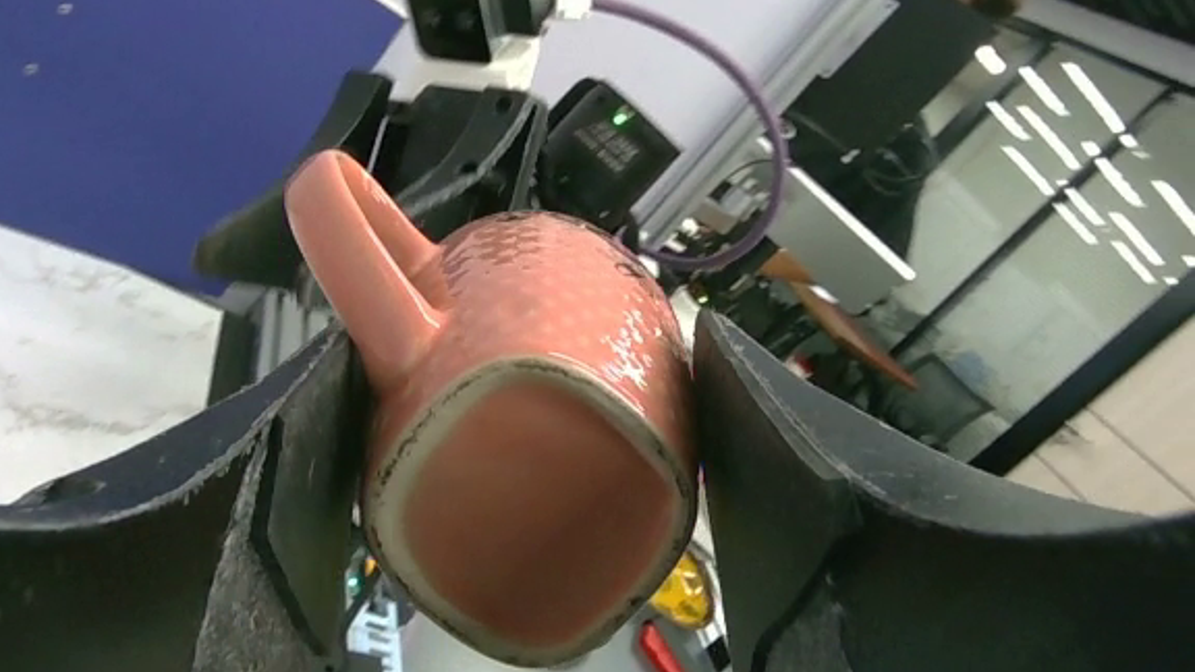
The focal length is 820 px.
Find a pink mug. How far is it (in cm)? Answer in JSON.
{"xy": [527, 488], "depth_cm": 11.7}
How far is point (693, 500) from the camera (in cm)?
11.9
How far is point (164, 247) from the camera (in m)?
0.707
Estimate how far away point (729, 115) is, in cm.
90.1
